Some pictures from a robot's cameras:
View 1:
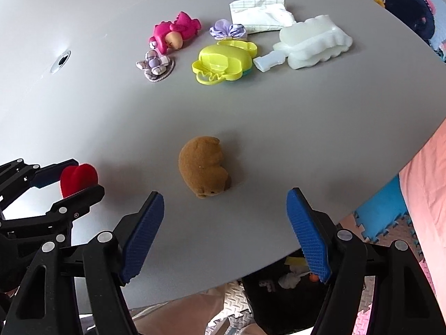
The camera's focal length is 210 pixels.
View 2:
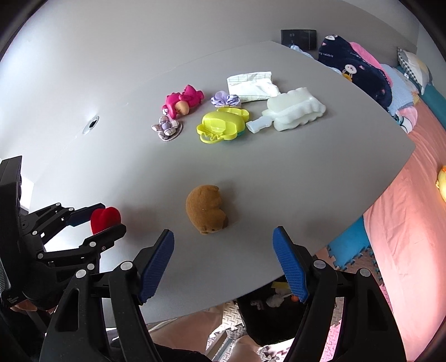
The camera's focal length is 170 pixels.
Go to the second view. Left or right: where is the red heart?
left
